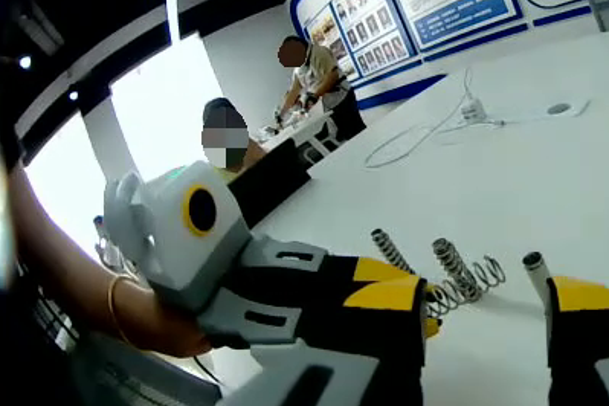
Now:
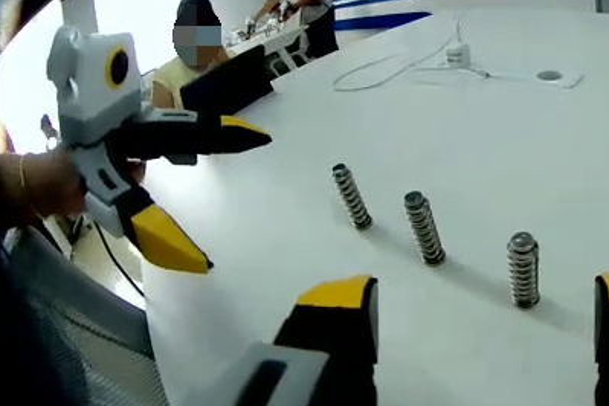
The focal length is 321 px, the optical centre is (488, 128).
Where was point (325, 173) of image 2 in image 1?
[367, 240]
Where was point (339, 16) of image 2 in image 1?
[360, 95]
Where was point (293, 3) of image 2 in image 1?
[313, 93]
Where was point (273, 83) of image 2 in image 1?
[310, 171]
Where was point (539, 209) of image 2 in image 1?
[561, 234]
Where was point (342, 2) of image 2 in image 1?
[360, 82]
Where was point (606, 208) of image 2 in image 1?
out of view
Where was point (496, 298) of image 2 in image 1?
[530, 318]
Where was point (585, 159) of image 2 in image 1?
[599, 178]
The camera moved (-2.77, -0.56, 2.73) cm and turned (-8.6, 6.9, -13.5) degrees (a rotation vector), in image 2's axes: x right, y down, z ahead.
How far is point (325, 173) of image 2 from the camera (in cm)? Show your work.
In image 1: (367, 240)
Lens distortion: too large to triangulate
Estimated depth ≈ 31.6 cm
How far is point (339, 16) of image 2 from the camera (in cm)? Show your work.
In image 1: (360, 95)
Lens distortion: too large to triangulate
Estimated depth ≈ 365.2 cm
